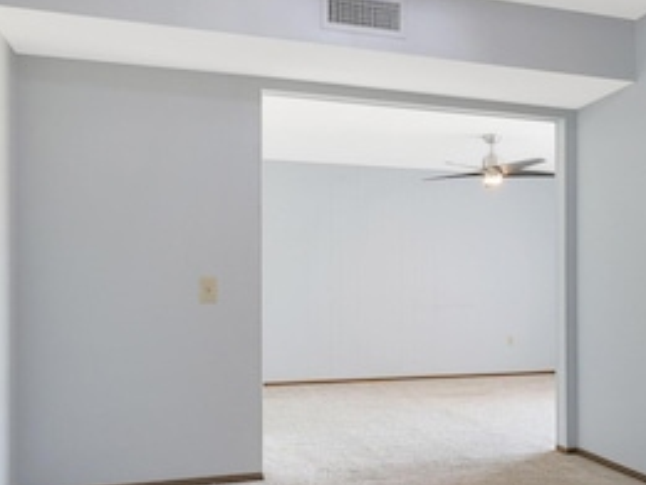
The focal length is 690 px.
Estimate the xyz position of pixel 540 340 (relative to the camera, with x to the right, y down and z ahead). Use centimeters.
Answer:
(285, 127, 856)

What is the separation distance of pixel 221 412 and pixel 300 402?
296 centimetres

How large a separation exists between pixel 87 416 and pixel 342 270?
478 centimetres

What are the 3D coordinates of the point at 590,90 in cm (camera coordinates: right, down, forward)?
(158, -88, 396)

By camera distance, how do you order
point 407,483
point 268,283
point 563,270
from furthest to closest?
point 268,283
point 563,270
point 407,483

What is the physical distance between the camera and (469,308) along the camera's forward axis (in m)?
8.42

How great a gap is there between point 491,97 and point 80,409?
9.52ft

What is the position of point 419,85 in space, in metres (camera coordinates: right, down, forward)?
(0.58, -0.88, 4.04)

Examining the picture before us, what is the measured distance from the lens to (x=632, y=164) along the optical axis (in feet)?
12.3

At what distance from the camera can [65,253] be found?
372 cm

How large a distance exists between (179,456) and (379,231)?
498cm

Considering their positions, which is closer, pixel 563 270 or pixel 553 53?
pixel 553 53

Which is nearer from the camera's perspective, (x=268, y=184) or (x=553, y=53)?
(x=553, y=53)

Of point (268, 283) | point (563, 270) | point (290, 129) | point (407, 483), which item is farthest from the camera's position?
point (268, 283)

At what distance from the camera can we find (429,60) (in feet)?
11.7

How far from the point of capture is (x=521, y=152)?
7.44 m

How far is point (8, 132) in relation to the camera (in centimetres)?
362

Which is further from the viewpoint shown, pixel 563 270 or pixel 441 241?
pixel 441 241

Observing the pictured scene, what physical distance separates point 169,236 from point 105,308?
1.60 feet

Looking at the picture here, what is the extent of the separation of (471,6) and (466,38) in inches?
6.7

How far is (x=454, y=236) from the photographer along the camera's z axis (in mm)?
8505

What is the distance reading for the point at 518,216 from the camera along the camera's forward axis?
8.67m

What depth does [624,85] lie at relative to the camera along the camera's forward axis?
12.6ft
